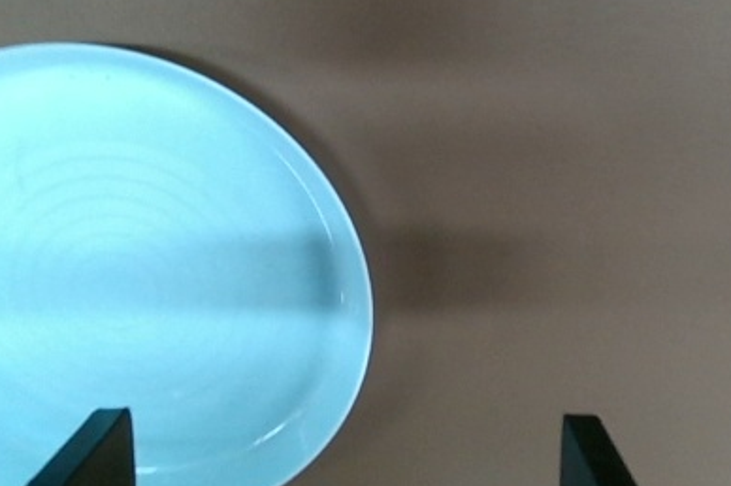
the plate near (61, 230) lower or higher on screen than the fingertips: Higher.
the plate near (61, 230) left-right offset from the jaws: Left by 10.8 cm.
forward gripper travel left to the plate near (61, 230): 9.6 cm.
